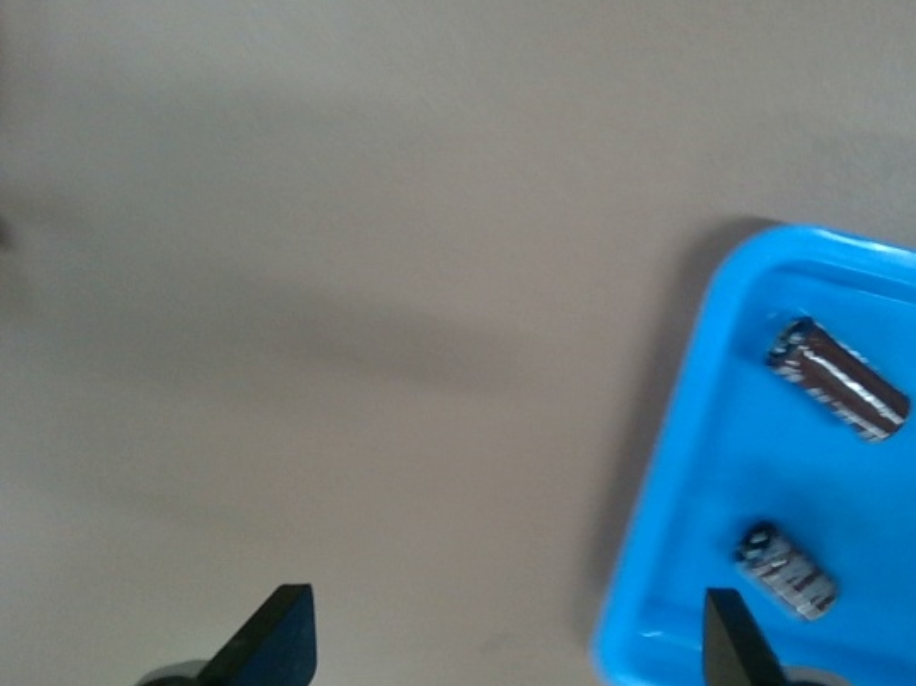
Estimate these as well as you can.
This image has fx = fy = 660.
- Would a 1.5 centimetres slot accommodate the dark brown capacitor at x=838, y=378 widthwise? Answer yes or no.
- No
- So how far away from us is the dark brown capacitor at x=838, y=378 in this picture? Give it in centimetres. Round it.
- Looks like 29 centimetres.
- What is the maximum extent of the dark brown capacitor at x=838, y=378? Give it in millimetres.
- I'd guess 67 millimetres.
